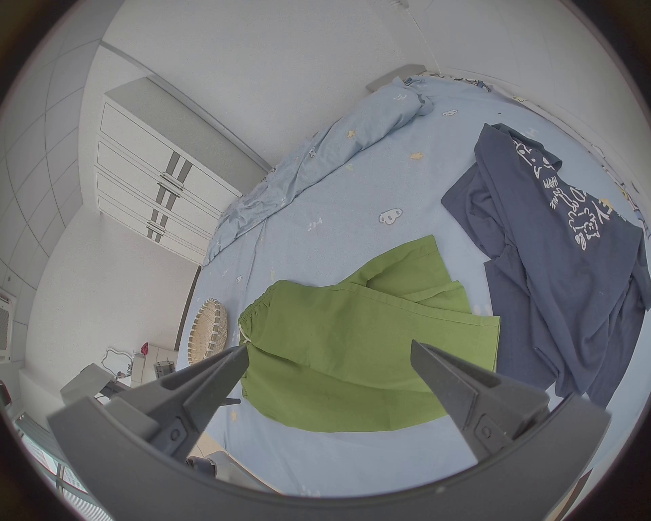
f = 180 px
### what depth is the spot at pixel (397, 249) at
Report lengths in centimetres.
Roughly 29.1 cm.

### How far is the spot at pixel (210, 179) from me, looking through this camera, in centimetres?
Roughly 114.2 cm.

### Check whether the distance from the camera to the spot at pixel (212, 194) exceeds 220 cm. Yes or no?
no

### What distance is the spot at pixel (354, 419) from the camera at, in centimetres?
Estimated at 20.8 cm.

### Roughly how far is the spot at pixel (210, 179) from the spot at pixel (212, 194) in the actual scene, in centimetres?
Roughly 15.0 cm in a straight line.

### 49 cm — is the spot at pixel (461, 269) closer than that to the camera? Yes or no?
yes

